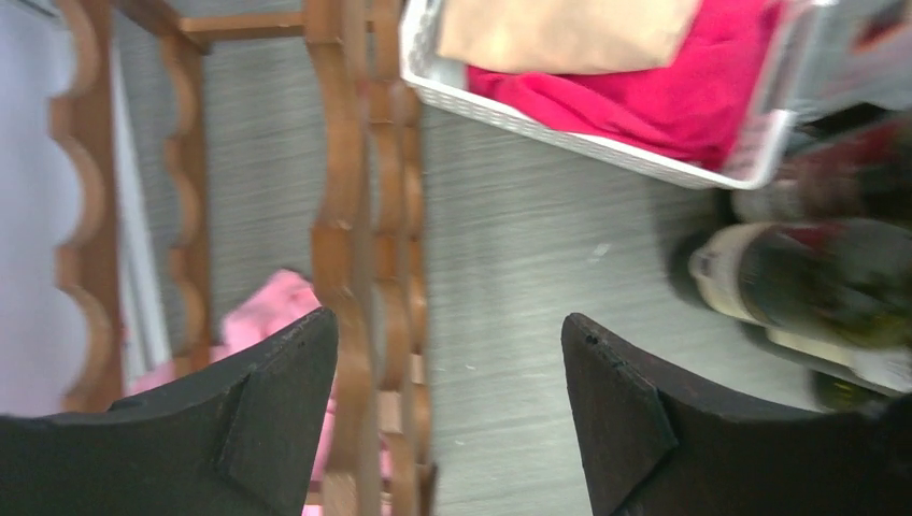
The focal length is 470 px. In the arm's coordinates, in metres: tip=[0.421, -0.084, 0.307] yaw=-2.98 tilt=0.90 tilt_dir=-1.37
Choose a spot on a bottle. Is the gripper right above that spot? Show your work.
Bottle: pixel (809, 278)
Where the gripper would land: (468, 289)
Gap right in the picture ≈ 0.184 m
Gap up in the picture ≈ 0.010 m
Picture right, in the arm's axes = (cos(yaw), sin(yaw)) = (cos(-2.98), sin(-2.98)) = (-0.987, -0.161)
Picture up, in the arm's axes = (-sin(yaw), cos(yaw)) = (0.161, -0.987)
Move = gap right * picture right + gap up * picture up = 0.184 * (-0.987, -0.161) + 0.010 * (0.161, -0.987) = (-0.180, -0.039) m
New position = tip + move = (0.421, -0.084) + (-0.180, -0.039) = (0.241, -0.123) m
Distance to move = sqrt((-0.180)^2 + (-0.039)^2) = 0.184 m
Lined up (within 0.02 m)? 0.184 >= 0.02, so no
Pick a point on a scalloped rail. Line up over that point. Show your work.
Scalloped rail: pixel (81, 108)
Where the gripper would land: (468, 289)
Gap right in the picture ≈ -0.250 m
Gap up in the picture ≈ 0.123 m
Picture right, in the arm's axes = (cos(yaw), sin(yaw)) = (cos(-2.98), sin(-2.98)) = (-0.987, -0.161)
Picture up, in the arm's axes = (-sin(yaw), cos(yaw)) = (0.161, -0.987)
Move = gap right * picture right + gap up * picture up = -0.250 * (-0.987, -0.161) + 0.123 * (0.161, -0.987) = (0.267, -0.081) m
New position = tip + move = (0.421, -0.084) + (0.267, -0.081) = (0.688, -0.165) m
Distance to move = sqrt(0.267^2 + (-0.081)^2) = 0.279 m
Lined up already (within 0.02 m)? 0.279 >= 0.02, so no
